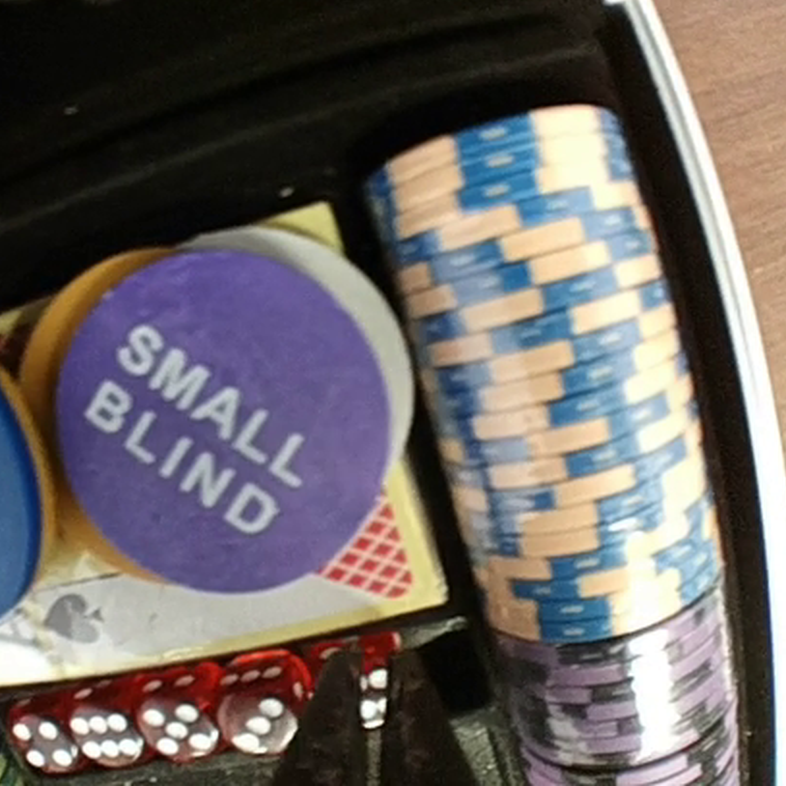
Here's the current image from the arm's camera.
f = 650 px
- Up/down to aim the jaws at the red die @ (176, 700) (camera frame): down
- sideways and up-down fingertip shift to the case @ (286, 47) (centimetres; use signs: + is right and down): (-1.2, -8.9)
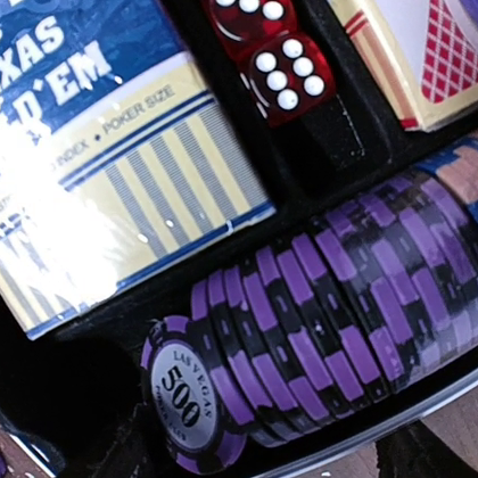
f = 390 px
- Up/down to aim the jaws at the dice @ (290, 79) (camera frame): up
